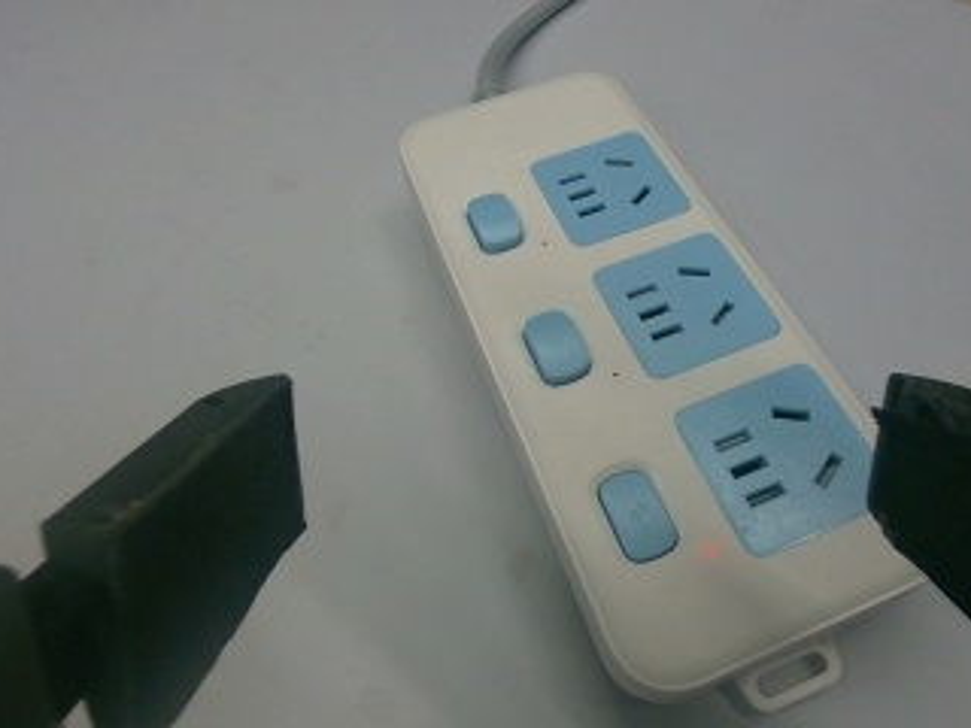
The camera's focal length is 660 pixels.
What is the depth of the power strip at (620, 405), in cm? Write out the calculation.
Actual span ≈ 7.0 cm
Edges: (521, 446), (805, 332)
Span in the image = √((805 − 521)² + (446 − 332)²) = 306 px
Distance from the camera = focal length × actual span / span in the image = 660 × 7.0 / 306 = 15.1 cm
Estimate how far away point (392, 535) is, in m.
0.16
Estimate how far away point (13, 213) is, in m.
0.23
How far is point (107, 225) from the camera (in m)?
0.22
